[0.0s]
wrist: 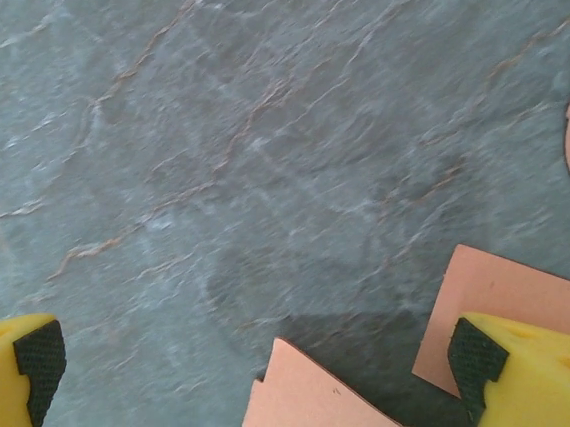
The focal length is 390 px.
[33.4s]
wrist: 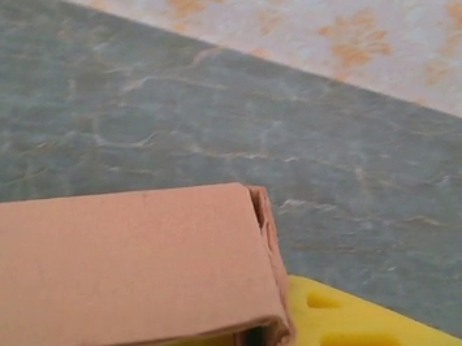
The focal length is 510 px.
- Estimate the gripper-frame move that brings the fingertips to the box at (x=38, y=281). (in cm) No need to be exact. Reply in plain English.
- The displacement from the fingertips to the box at (x=38, y=281) in the end-effector frame is 3cm to the left, 3cm up and 2cm back.
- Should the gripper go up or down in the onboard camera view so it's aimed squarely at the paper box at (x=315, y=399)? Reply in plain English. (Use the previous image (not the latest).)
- The gripper, to aim squarely at the paper box at (x=315, y=399), must move in the image down.
